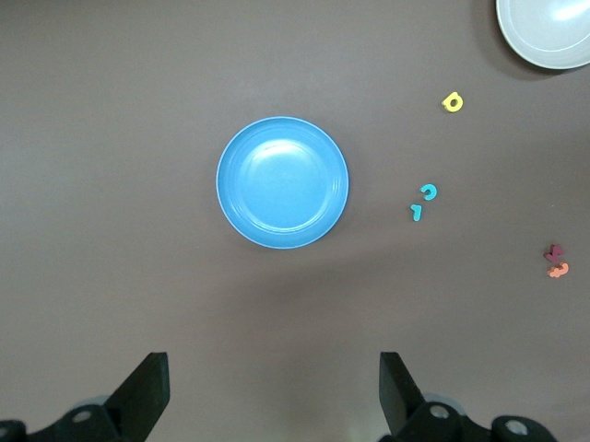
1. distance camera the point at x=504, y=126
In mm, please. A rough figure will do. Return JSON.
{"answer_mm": 534}
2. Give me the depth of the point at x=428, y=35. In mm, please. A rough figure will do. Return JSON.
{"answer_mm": 510}
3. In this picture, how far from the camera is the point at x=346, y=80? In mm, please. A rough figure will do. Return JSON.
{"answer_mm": 524}
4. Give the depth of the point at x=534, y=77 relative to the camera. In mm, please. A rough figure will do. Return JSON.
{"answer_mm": 520}
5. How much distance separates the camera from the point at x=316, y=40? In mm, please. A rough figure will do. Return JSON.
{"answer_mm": 514}
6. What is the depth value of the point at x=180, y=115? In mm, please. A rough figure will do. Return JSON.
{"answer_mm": 538}
